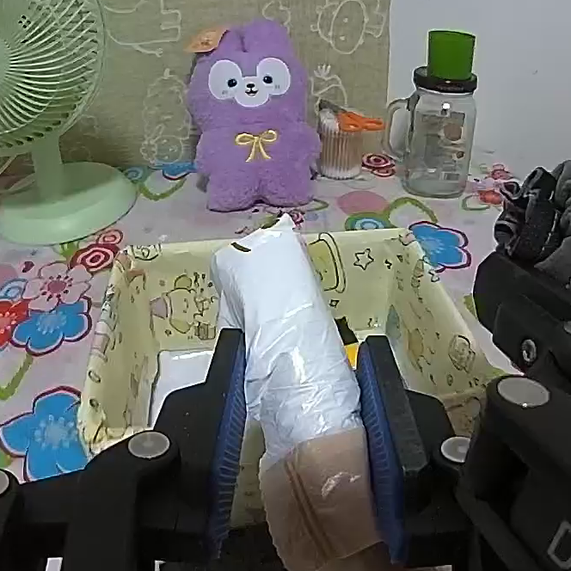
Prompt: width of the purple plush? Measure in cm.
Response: 12.2 centimeters

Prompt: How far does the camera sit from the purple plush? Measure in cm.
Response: 56.3 centimeters

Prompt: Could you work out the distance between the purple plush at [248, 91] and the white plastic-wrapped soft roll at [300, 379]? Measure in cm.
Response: 48.9 centimeters

